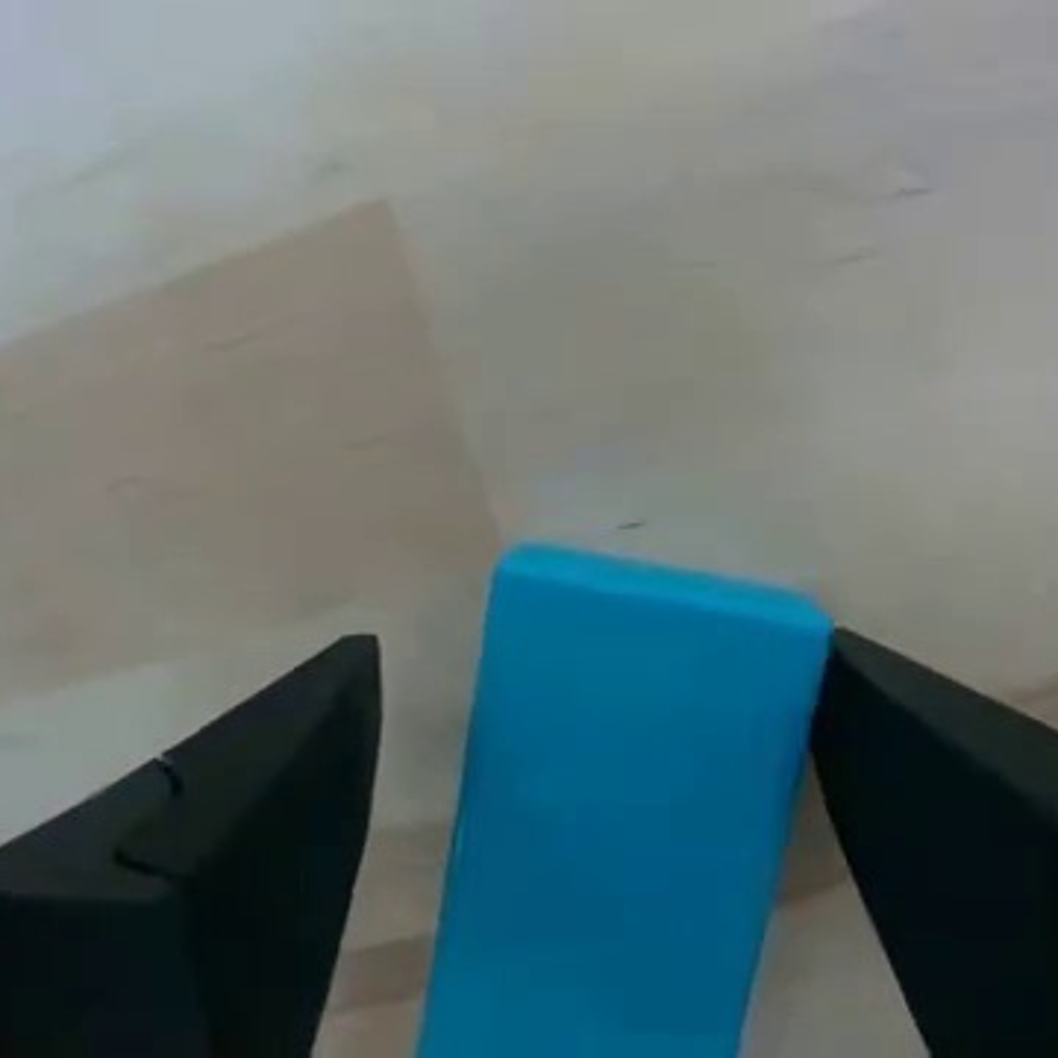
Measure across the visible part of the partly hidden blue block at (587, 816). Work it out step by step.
Real size: about 3.4 cm
Endpoints: (460, 797), (782, 847)
Size in the image = sqrt((782 - 460)^2 + (847 - 797)^2) = 326 px
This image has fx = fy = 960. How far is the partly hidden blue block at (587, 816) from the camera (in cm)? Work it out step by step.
Depth = focal length * real size / size in the image = 960 * 3.4 / 326 = 10.0 cm
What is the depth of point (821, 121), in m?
0.11
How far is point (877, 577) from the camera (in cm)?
11.3
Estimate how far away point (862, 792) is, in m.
0.09
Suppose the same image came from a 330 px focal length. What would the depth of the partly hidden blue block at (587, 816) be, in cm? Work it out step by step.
Depth = focal length * real size / size in the image = 330 * 3.4 / 326 = 3.4 cm
